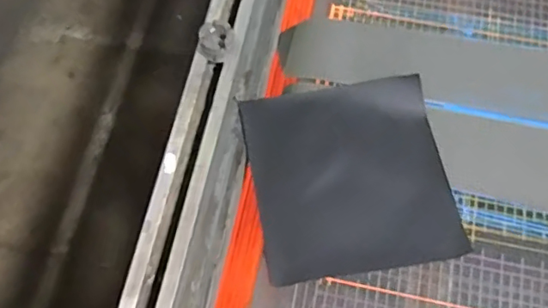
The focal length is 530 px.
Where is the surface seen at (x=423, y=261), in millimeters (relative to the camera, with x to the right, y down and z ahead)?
(147, 105, 518)

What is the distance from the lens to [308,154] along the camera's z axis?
1.797 ft

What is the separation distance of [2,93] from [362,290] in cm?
120.5

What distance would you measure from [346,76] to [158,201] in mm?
248

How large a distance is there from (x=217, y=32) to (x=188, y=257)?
0.236 m

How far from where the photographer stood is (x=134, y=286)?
48.8 cm

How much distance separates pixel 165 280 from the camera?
48.6cm

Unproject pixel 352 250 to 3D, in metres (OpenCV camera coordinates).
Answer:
(0.077, 0.094, 0.518)

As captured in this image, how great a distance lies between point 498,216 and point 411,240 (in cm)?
9.4

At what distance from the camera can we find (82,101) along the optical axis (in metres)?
1.328

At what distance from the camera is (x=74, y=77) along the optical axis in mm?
1368

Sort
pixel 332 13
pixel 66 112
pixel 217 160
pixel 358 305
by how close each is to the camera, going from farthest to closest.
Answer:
pixel 66 112 > pixel 332 13 > pixel 217 160 > pixel 358 305

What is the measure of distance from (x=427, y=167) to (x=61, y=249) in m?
0.954

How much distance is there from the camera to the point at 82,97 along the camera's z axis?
1.335 meters

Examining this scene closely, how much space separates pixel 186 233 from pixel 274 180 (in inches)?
4.09

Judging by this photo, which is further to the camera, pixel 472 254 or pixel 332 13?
pixel 332 13

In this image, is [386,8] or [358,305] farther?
[386,8]

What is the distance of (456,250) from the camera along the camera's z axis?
0.520 m

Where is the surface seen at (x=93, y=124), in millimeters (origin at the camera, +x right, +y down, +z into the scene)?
(-447, -73, 1310)

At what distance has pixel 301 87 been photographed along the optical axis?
1.923ft

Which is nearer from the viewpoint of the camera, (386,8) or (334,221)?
(334,221)

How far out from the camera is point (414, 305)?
0.505 metres

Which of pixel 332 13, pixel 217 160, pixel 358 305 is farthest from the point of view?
pixel 332 13
